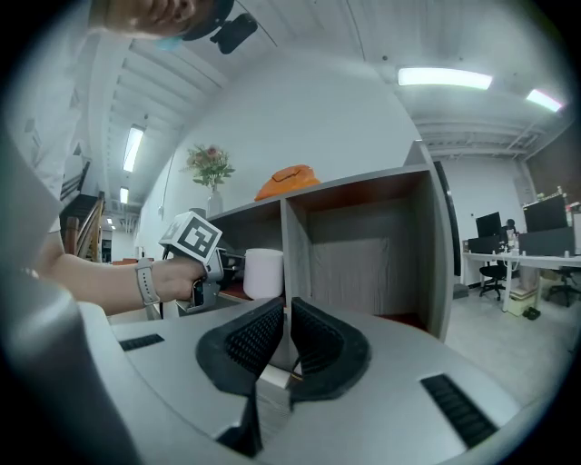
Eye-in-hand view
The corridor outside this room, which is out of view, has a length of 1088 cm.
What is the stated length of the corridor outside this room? 1088 cm
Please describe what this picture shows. The picture is a wide-angle view past a pair of black gripper fingers towards a grey shelving unit in an office-like room, with a person's arm reaching in from the left.
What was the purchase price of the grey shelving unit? The price of the shelving unit cannot be determined from the photo.
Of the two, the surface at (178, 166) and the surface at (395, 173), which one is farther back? The surface at (178, 166).
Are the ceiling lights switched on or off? The ceiling lights are switched on.
